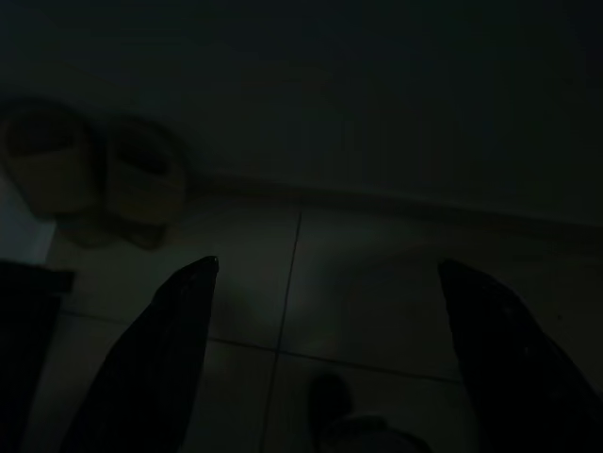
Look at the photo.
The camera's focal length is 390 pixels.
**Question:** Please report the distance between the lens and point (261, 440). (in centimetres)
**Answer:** About 58.0 cm.

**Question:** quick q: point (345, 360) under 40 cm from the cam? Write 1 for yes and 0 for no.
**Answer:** 0

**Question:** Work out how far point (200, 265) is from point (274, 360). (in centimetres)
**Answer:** About 55.5 cm.

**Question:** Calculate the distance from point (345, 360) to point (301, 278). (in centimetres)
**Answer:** About 14.9 cm.

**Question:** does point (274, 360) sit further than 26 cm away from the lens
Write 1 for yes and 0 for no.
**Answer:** 1

